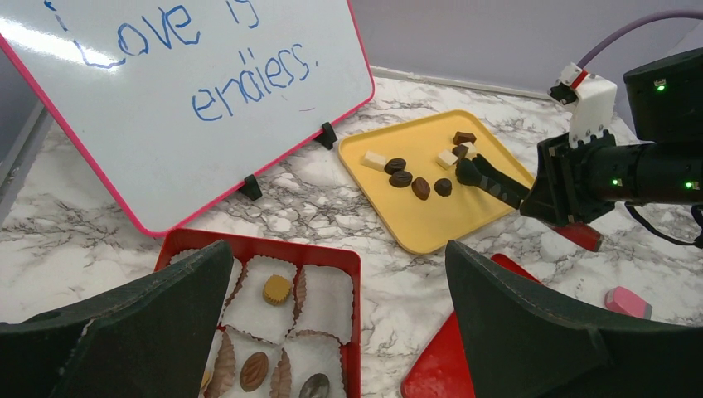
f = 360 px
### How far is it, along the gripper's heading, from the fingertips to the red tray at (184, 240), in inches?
5.2 in

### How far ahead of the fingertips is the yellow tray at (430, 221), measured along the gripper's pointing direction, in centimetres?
23.1 cm

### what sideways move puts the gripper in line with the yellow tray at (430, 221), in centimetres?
right: 11.9 cm

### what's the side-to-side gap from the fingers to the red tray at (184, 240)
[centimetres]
left: 17.0 cm

